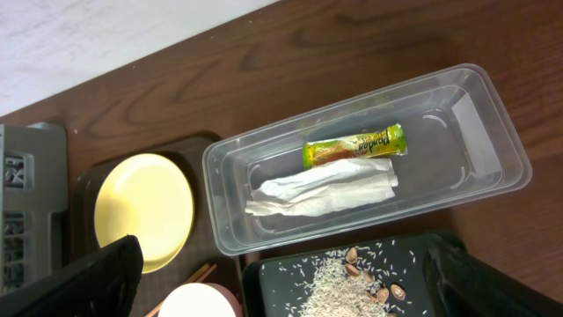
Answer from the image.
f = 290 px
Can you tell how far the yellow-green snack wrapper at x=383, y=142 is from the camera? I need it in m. 0.362
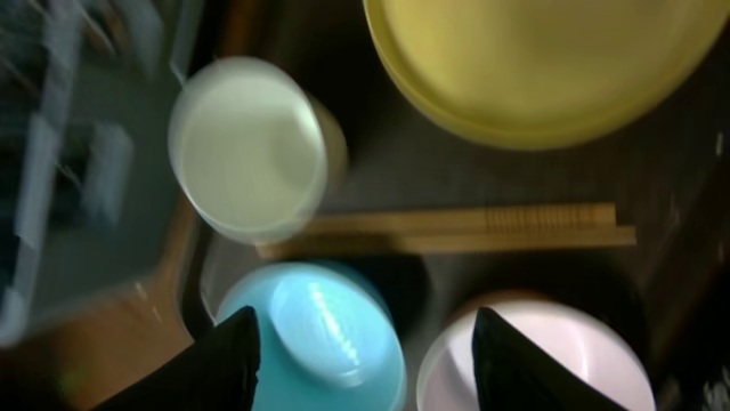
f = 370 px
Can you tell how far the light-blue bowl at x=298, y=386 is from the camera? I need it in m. 0.268
